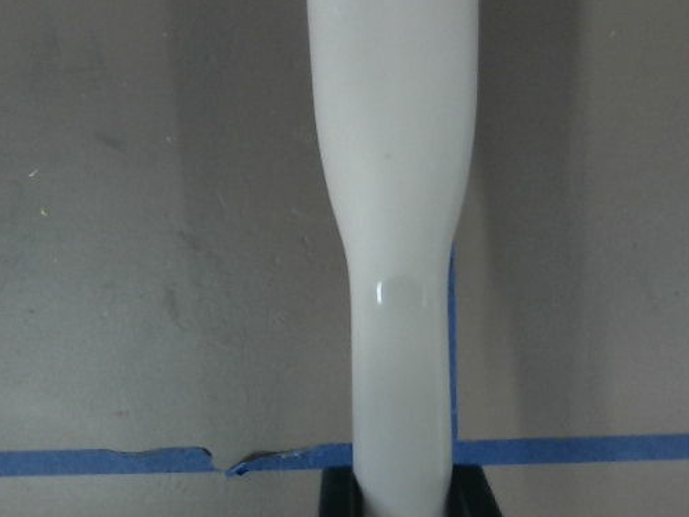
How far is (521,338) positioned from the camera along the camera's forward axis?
0.219 m

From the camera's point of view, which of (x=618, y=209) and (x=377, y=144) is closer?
(x=377, y=144)

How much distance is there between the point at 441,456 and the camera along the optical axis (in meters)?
0.144

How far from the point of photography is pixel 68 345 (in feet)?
0.744

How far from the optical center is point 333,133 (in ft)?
0.488

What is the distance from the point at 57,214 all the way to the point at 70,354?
49mm

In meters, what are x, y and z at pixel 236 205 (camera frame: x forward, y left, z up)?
(0.216, 0.036, 0.018)

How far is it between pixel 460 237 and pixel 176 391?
0.370 feet

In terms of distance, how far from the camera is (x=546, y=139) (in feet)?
0.680

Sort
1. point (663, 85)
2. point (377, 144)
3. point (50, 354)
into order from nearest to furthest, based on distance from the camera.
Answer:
point (377, 144), point (663, 85), point (50, 354)

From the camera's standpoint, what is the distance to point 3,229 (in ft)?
0.724

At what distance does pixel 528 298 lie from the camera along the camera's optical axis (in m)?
0.216

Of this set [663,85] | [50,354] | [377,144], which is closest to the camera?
[377,144]

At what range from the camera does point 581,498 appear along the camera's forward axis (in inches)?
8.98

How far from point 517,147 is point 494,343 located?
6.6 cm

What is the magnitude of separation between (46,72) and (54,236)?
0.054 metres

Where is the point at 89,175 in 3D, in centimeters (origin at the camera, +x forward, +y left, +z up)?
(21.6, 8.5, 2.8)

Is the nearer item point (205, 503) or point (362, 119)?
point (362, 119)

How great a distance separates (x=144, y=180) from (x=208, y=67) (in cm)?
4.3

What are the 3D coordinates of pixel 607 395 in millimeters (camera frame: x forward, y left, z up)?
(221, -91, -48)

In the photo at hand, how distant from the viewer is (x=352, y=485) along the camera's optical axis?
14.6 centimetres

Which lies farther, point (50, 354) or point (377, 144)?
point (50, 354)
